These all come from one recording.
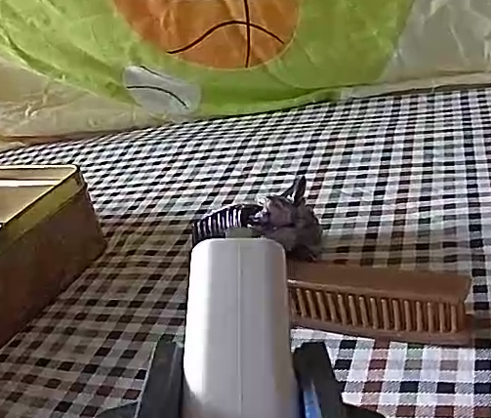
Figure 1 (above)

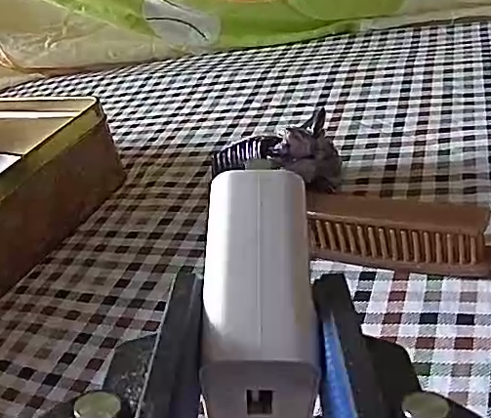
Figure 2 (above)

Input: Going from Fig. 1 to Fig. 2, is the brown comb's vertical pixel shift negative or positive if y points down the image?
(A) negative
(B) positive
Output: A
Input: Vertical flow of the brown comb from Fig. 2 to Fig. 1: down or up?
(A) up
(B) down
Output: B
